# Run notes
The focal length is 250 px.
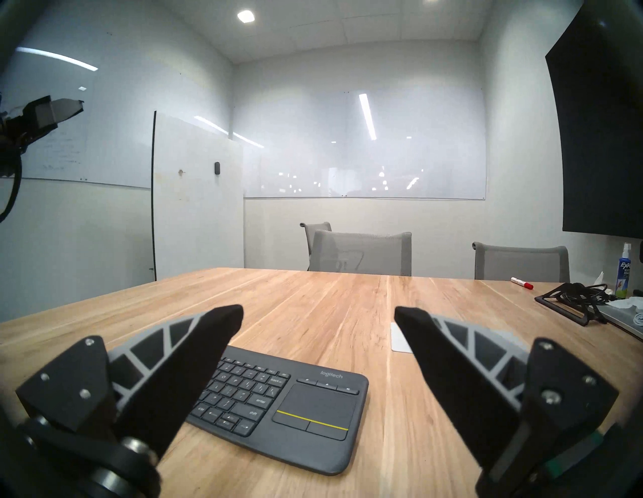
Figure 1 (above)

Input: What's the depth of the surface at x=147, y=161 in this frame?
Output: roughly 77.2 inches
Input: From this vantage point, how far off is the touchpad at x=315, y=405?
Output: roughly 9.8 inches
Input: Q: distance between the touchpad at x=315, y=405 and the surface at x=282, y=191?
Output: roughly 110.3 inches
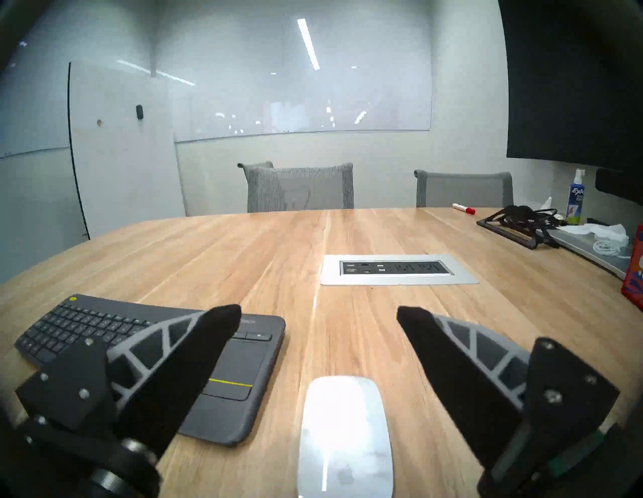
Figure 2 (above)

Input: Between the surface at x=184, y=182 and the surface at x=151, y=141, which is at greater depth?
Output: the surface at x=184, y=182
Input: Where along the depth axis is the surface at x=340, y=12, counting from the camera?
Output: roughly 79.2 inches
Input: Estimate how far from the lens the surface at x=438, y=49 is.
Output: roughly 75.5 inches
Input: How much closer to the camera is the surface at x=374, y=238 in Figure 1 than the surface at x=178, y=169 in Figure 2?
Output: 60.7 inches
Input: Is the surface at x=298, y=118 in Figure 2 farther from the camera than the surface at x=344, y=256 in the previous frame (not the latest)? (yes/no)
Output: yes
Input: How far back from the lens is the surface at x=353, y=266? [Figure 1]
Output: roughly 44.1 inches
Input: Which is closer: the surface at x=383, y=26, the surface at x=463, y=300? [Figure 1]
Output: the surface at x=463, y=300
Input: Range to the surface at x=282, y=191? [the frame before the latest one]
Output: roughly 114.1 inches
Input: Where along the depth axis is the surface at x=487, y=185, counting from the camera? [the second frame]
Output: roughly 38.2 inches
